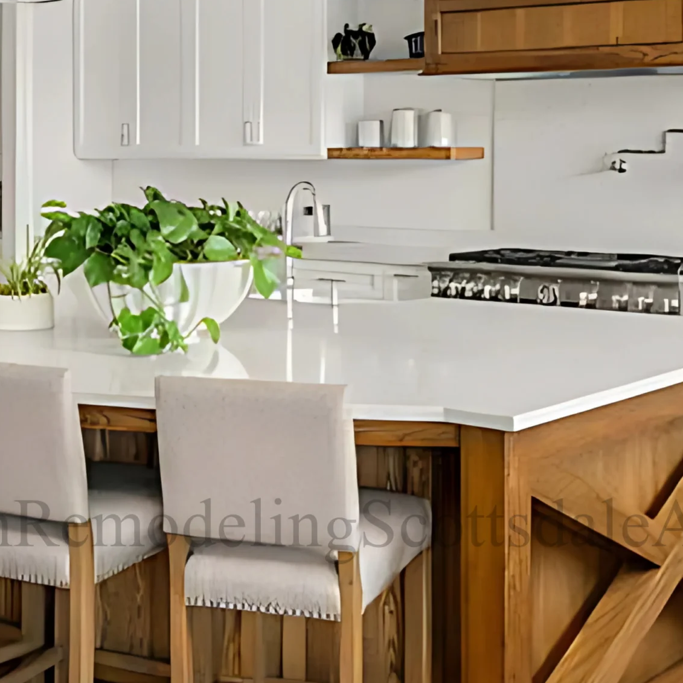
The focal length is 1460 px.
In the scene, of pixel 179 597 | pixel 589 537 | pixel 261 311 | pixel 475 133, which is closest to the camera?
pixel 179 597

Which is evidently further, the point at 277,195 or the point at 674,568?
the point at 277,195

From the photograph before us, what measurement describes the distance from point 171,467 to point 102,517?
12.5 inches

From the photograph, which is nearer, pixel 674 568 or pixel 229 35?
pixel 674 568

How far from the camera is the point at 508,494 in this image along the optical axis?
2.51m

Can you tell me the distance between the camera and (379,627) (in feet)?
9.92

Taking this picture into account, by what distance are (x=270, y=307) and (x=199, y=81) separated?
3.43 m

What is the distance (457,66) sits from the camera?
5.90 m

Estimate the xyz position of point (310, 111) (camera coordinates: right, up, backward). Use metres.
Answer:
(-0.15, 1.08, -6.90)

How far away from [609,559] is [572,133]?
342cm

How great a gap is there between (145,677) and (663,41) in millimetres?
3211

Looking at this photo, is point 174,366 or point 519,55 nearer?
point 174,366

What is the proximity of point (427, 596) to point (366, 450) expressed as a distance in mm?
333

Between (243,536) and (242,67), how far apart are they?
488 cm

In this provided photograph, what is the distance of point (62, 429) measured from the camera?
2.64 meters

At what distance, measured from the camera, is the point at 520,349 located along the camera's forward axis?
3.22m

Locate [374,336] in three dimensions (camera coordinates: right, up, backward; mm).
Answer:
(78, 11, -3429)

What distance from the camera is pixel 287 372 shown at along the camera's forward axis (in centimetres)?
291

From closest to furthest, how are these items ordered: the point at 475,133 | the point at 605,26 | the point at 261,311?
the point at 261,311 → the point at 605,26 → the point at 475,133

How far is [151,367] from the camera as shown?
119 inches

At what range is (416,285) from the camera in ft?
20.5

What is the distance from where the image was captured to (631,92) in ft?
20.0

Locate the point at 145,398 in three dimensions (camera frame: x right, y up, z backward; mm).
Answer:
(-364, -106, -2709)
